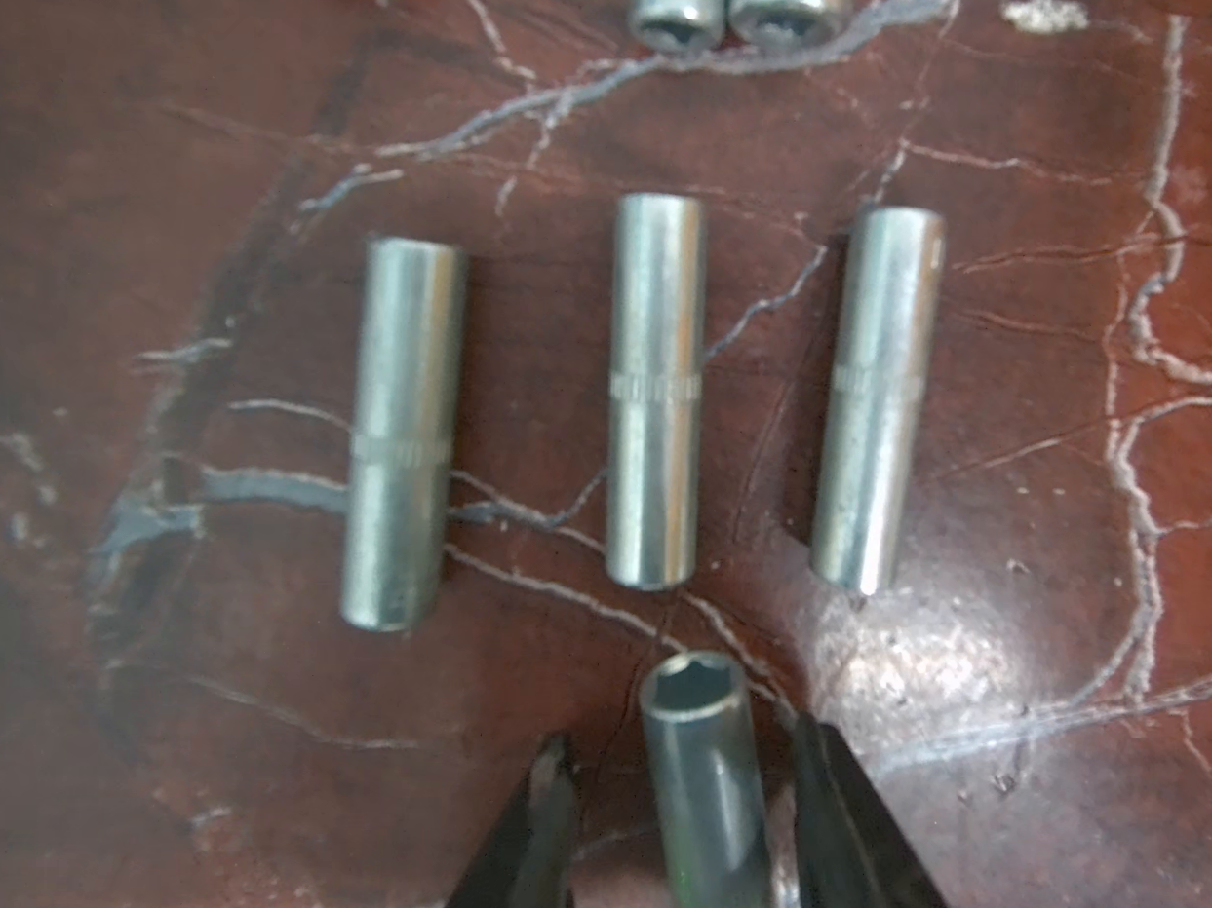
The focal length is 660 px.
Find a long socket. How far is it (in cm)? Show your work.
Pixel: (414, 272)
Endpoints: (385, 630), (419, 241)
Span in the image = sqrt((419 - 385)^2 + (630 - 241)^2) = 390 px
Real span: about 4.5 cm
Distance from the camera = focal length * real span / span in the image = 660 * 4.5 / 390 = 7.6 cm
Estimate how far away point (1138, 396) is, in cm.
9.6
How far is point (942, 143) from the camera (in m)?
0.090
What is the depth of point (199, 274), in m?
0.086
